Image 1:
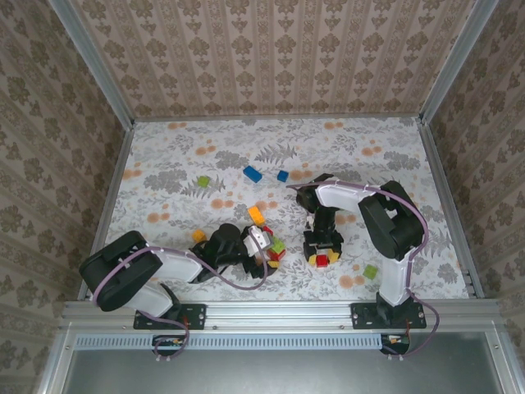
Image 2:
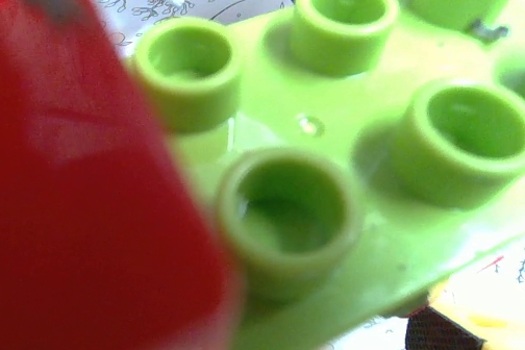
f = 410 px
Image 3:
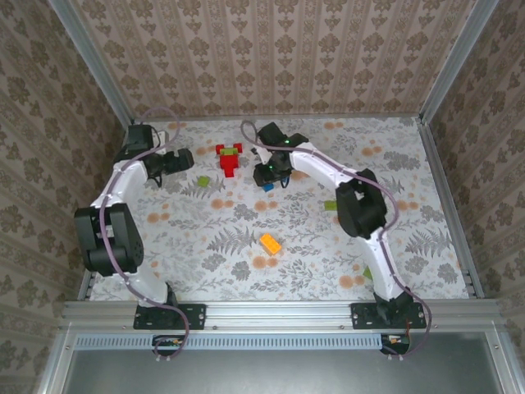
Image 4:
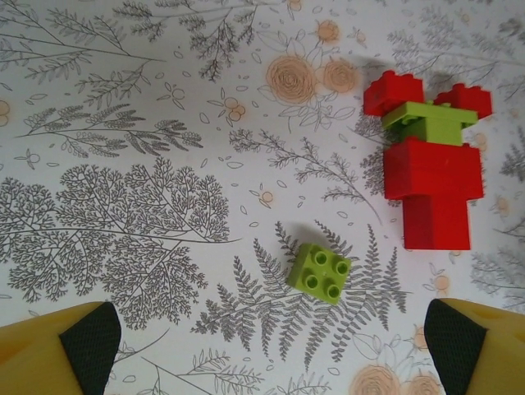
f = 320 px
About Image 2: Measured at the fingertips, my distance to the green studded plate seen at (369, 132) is 5.9 centimetres.
